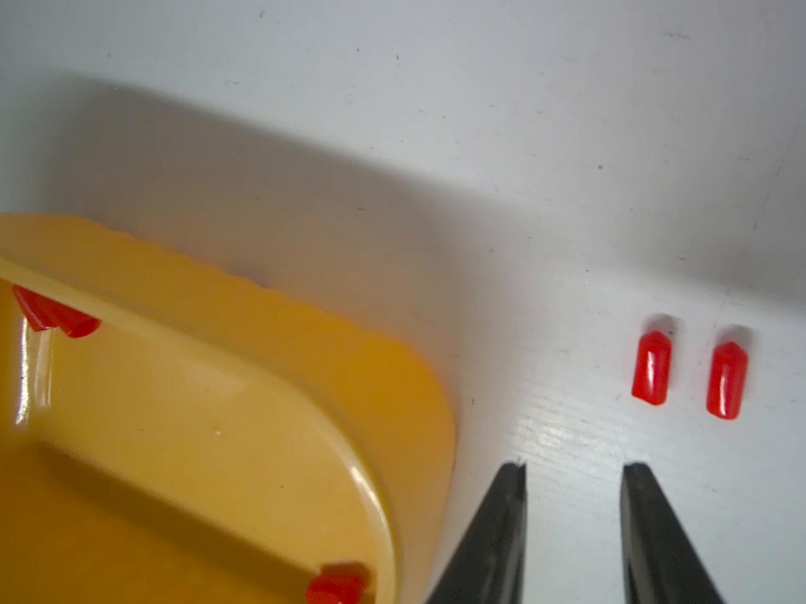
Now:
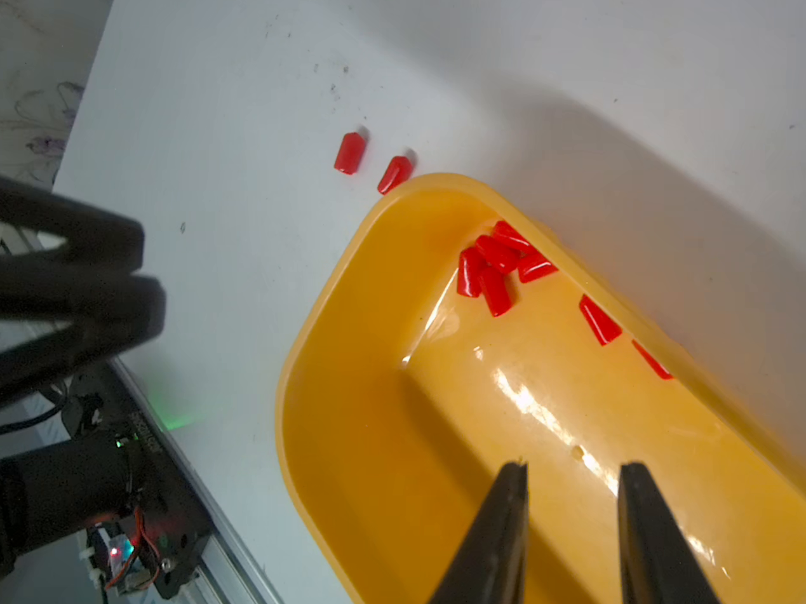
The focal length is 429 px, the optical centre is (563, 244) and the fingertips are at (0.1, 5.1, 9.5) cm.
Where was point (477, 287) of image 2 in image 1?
[48, 313]
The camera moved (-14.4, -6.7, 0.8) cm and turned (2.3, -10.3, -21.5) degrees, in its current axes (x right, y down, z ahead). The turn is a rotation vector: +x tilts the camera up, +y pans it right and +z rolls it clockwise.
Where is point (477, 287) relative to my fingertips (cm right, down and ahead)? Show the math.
Match in image 1: (48, 313)
Lens distortion: small
Corrected for the turn = (48, 313) rotated by (-2.3, 10.3, 21.5) degrees = (209, 168)
Disparity in x = 209 - 477 = -268 px
Pixels from centre = 209 - 563 = -354 px
Depth = (focal length · move right - pixels from centre · move ahead) / disparity = (429 · (-14.4) - (-354) · 0.8) / (-268) = (-6177.6 - (-283.2)) / (-268) = -5894.4 / (-268) = 22.0 cm
Right of the camera = (x - centre x) · depth / focal length = (477 - 563) · 22.0 / 429 = -4.4 cm
Down from the camera = (y - centre y) · depth / focal length = (287 - 244) · 22.0 / 429 = 2.2 cm
From the fingertips = (right, down, depth) - fingertips = (-4.4, 2.2, 22.0) - (0.1, 5.1, 9.5) = (-4.5, -2.9, 12.5) cm
Would the fingertips close on that exact spot? no
